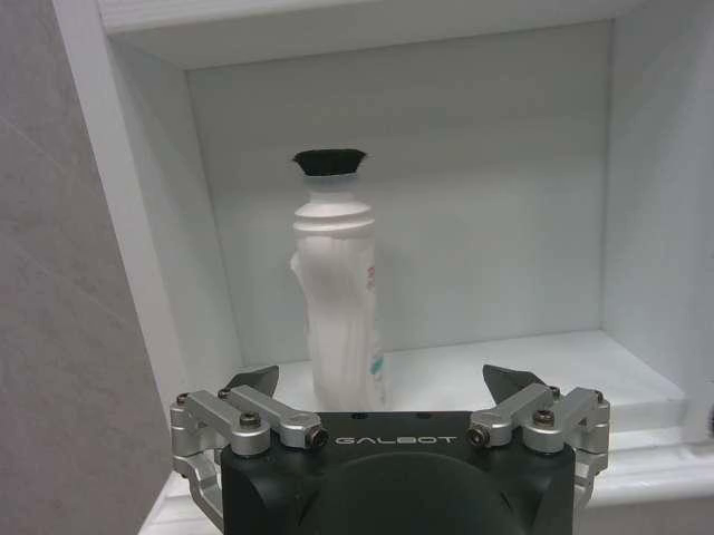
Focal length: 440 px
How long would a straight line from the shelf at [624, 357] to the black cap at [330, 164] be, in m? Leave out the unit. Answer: 0.225
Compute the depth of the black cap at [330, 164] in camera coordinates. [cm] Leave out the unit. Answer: 20.1
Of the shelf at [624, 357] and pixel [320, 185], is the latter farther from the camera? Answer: no
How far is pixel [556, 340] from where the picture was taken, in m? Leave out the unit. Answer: 0.312
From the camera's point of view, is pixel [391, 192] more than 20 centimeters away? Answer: yes
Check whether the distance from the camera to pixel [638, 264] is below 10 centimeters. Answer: no
